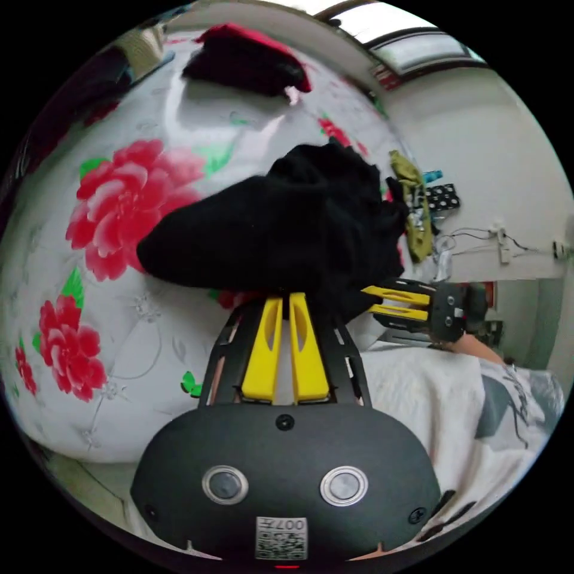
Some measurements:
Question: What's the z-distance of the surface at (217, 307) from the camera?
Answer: Approx. 0.218 metres

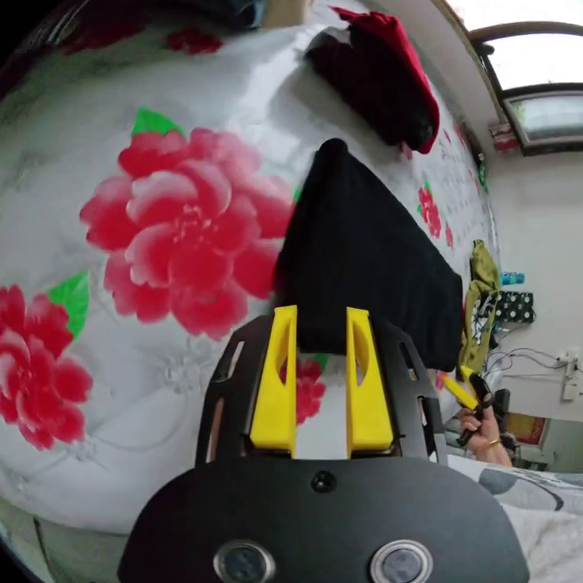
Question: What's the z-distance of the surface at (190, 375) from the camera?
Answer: Approx. 0.202 metres

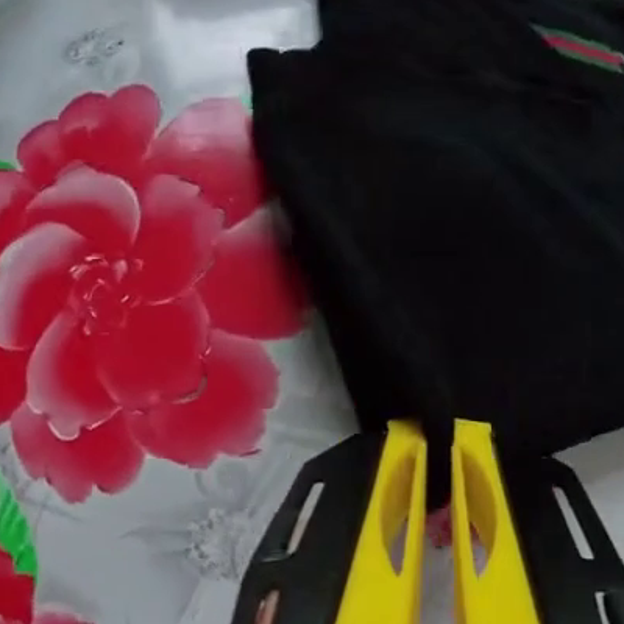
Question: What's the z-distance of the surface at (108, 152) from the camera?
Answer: Approx. 0.253 metres

